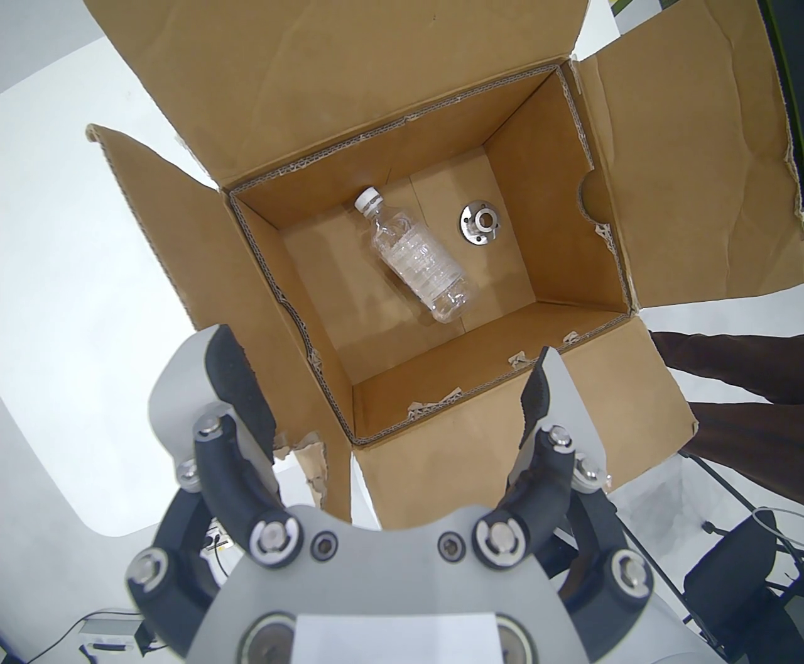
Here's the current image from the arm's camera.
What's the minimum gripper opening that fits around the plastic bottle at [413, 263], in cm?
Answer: around 6.4 cm
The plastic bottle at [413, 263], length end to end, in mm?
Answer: around 181 mm
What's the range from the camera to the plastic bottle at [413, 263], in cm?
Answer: around 36.0 cm
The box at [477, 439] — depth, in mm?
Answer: around 259 mm
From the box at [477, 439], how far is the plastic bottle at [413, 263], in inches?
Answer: around 8.2 in
